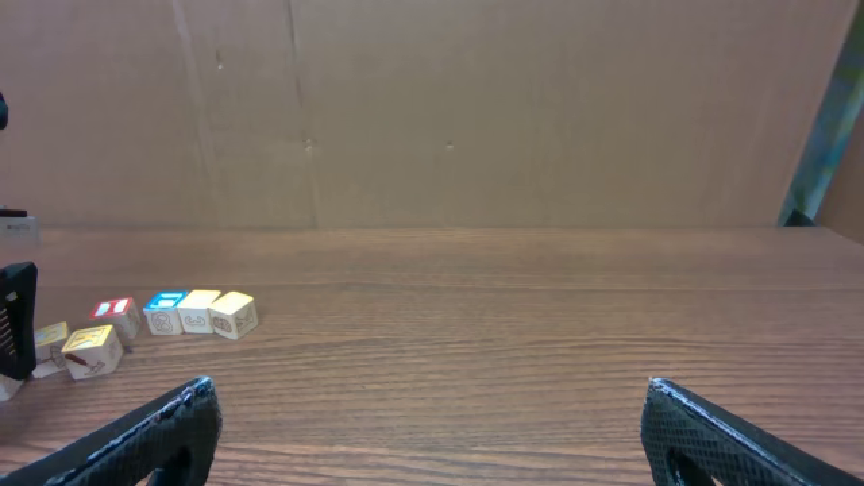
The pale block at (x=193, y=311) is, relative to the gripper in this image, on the left.
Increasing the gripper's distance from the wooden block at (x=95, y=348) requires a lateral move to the right.
